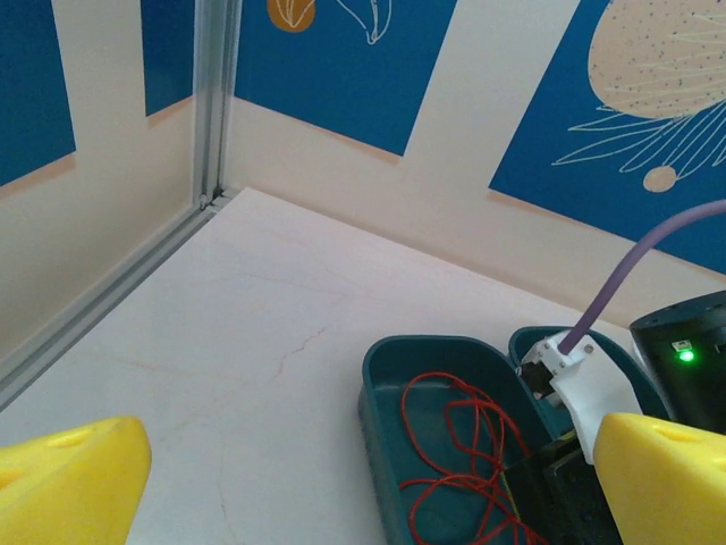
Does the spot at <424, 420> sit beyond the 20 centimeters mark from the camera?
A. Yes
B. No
A
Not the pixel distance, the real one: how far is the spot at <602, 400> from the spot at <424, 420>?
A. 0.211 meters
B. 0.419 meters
A
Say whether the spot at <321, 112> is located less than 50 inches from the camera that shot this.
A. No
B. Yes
B
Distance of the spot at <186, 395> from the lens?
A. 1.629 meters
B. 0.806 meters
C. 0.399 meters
C
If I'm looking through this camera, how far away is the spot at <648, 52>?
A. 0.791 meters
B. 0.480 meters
B
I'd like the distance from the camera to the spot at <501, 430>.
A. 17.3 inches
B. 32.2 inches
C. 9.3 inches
A
